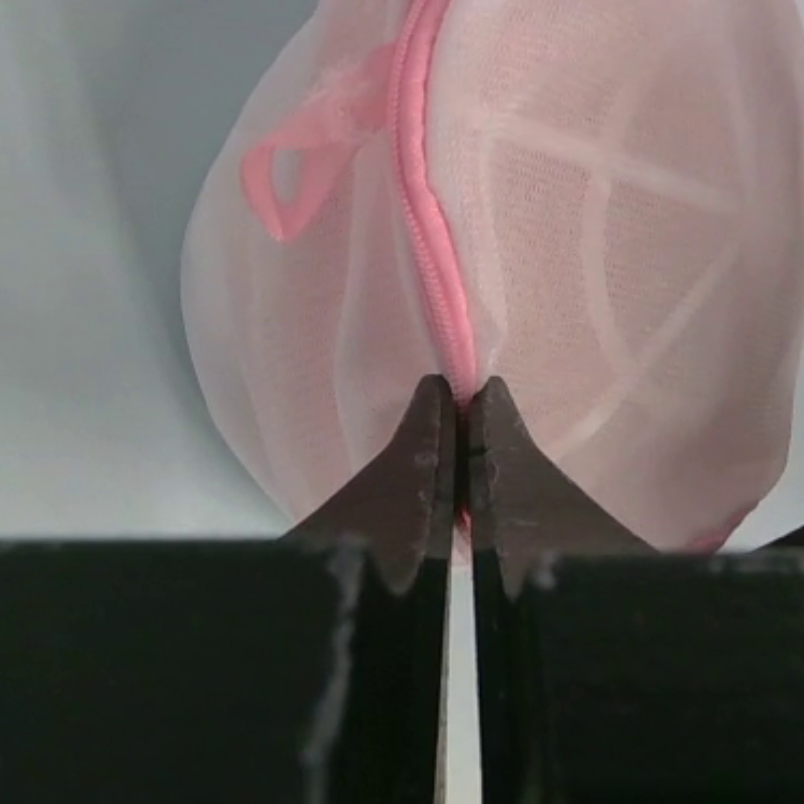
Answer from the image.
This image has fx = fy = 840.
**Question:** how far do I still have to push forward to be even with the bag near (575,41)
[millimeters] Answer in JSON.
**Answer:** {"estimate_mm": 59}

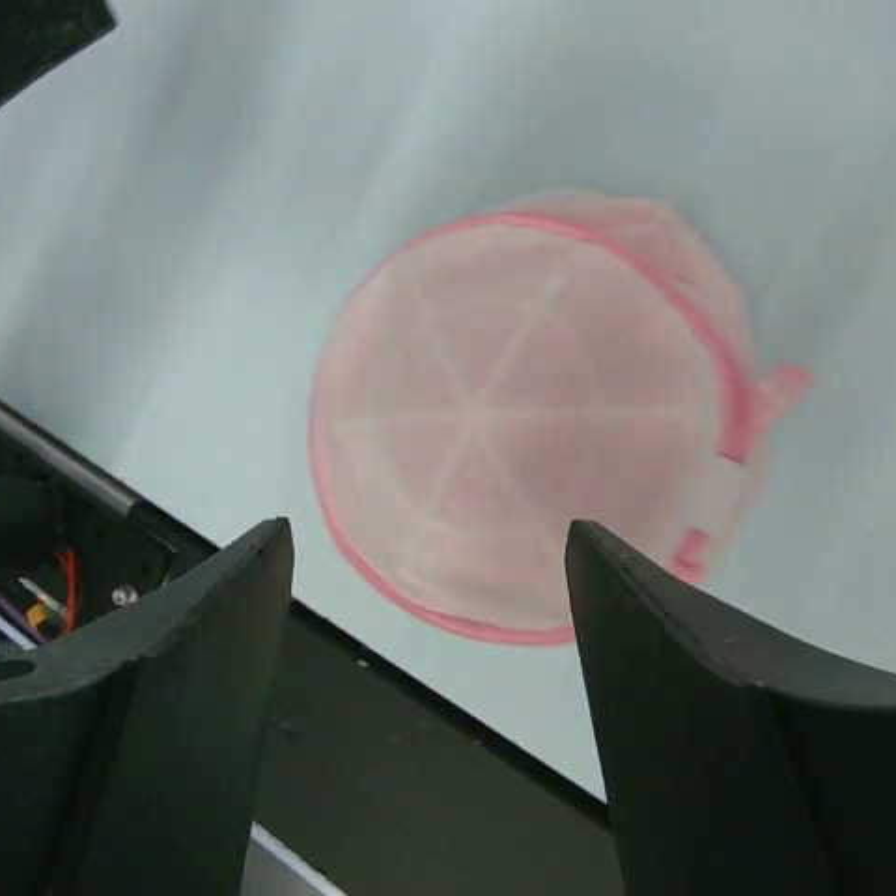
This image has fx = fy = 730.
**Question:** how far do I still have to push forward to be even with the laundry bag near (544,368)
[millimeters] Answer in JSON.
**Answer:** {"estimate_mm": 105}

